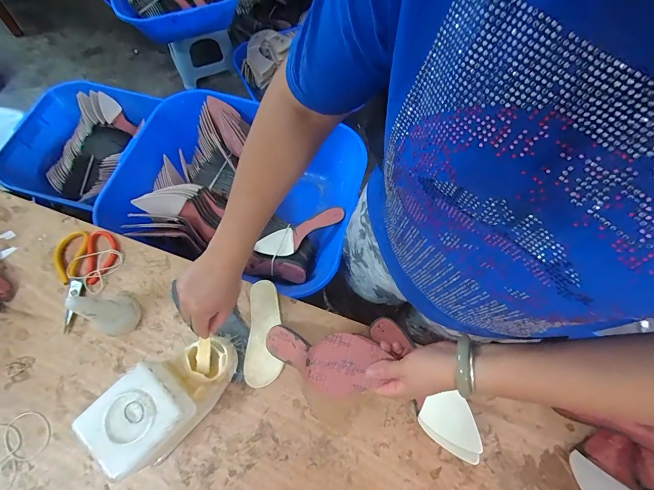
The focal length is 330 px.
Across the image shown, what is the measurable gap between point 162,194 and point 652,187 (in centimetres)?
87.8

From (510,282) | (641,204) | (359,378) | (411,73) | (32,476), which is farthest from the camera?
(32,476)

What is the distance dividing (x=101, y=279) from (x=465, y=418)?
0.679 m

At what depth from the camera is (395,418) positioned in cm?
56.1

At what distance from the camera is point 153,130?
2.975ft

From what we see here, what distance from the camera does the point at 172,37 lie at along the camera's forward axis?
142.6 cm

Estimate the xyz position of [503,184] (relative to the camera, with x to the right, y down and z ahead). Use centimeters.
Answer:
(10.7, -3.7, 19.8)

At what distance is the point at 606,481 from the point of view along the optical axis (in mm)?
483

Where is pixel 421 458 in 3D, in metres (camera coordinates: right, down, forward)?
(0.156, 0.352, 0.539)

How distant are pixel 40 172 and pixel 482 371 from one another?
62.97 inches

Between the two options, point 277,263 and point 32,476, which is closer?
point 32,476

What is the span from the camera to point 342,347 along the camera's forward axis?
45.9 cm

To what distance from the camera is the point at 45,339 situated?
0.578 meters

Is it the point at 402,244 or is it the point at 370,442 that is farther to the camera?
the point at 370,442

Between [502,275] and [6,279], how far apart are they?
0.815m

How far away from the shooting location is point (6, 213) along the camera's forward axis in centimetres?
66.0

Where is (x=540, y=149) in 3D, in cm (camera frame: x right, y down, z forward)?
(11.9, -5.3, 18.2)

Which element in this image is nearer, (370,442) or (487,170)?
(487,170)

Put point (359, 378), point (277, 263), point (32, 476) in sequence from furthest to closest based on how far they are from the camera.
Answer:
1. point (277, 263)
2. point (32, 476)
3. point (359, 378)

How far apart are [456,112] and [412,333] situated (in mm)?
650

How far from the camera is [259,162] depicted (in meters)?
0.414

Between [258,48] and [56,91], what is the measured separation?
2.719 ft

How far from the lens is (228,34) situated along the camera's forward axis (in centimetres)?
176.9
